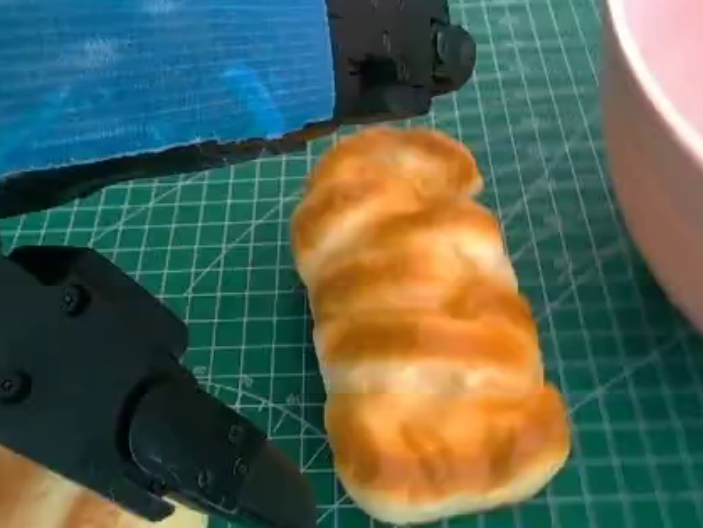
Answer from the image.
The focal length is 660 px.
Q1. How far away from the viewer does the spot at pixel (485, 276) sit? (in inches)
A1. Estimated at 6.9 inches.

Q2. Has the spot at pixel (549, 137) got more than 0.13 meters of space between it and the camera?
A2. Yes.

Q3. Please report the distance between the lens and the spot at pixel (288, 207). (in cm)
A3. 23.8 centimeters, roughly.

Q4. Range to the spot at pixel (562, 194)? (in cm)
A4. 23.6 centimeters from the camera.

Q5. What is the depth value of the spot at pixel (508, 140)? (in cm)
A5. Roughly 25.1 centimeters from the viewpoint.

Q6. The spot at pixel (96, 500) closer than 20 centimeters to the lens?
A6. Yes.

